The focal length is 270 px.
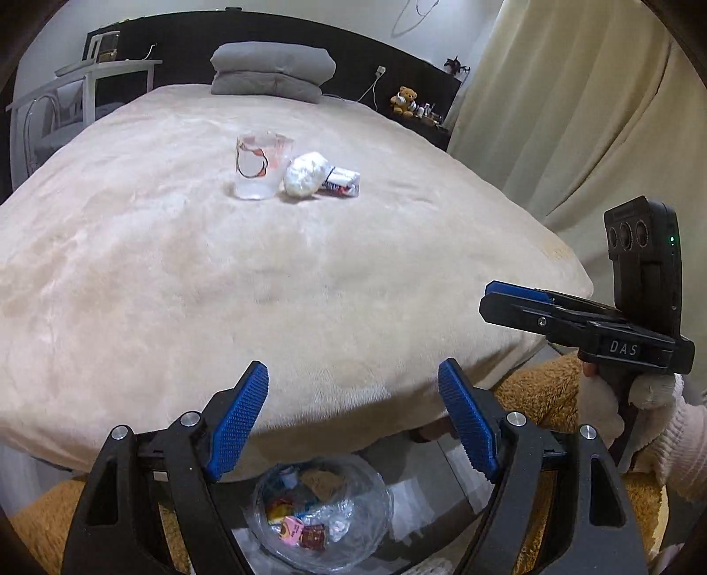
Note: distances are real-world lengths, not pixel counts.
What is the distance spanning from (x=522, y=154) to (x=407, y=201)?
152.5 cm

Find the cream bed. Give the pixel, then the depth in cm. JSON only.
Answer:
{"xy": [220, 274], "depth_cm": 20.7}

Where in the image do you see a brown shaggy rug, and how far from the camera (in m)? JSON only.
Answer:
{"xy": [548, 385], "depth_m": 0.289}

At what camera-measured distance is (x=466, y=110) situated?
5.383ft

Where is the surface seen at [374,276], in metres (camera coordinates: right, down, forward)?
(0.019, -0.019, 0.273)

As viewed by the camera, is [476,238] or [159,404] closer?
[159,404]

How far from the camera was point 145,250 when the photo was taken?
0.181m

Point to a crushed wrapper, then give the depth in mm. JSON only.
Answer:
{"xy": [342, 181], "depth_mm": 345}

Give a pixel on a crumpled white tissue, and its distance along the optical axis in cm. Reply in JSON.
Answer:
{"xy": [305, 173], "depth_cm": 30.6}

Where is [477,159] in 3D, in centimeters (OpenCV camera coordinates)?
(88.8, -99.2, 167.4)

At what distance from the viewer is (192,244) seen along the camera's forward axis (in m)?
0.209

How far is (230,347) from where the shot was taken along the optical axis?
0.181 m

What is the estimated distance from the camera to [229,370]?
0.564 ft

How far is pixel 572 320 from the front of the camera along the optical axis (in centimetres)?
11.4

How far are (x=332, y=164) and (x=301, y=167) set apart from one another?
0.521 feet

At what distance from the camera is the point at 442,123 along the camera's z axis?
1958 millimetres

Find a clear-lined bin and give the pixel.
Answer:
(321, 515)

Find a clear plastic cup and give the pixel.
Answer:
(262, 166)

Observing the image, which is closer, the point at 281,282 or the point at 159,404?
the point at 159,404

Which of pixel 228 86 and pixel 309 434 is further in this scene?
pixel 228 86

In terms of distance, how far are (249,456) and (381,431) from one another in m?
0.153

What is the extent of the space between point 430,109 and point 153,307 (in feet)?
8.031

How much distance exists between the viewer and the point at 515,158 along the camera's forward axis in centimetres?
139.2
